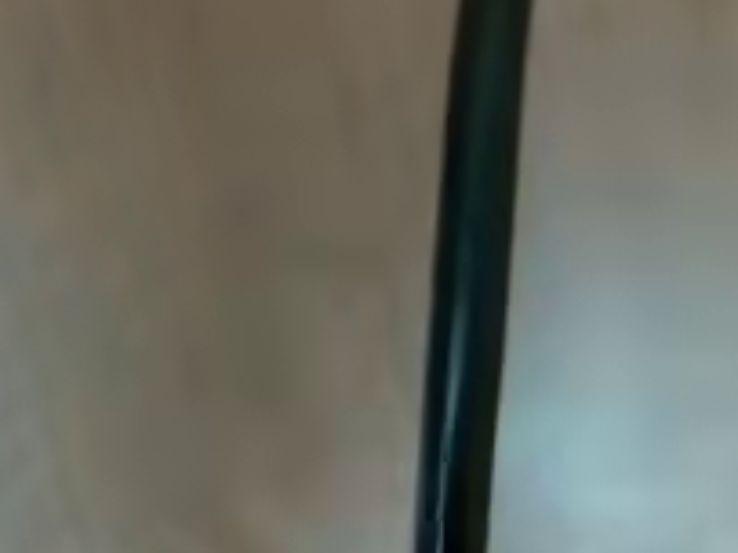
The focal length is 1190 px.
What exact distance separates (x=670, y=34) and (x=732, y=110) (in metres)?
0.012

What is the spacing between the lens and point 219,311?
134 millimetres

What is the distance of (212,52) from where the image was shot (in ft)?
0.422

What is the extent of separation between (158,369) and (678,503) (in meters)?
0.066

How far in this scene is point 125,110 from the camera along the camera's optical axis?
0.129 meters

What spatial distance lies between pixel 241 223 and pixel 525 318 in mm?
35

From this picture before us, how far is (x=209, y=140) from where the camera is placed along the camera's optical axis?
0.428 ft

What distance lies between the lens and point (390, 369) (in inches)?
5.42

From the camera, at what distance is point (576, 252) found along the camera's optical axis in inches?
5.43

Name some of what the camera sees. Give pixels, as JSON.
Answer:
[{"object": "thin black cable", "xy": [478, 132]}]

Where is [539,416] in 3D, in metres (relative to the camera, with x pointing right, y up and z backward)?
(0.021, -0.017, -0.141)

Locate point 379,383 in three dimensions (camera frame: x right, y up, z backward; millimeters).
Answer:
(2, -12, -138)

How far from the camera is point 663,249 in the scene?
13.9 centimetres

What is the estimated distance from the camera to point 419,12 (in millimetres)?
130

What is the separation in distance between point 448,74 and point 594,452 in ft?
0.161
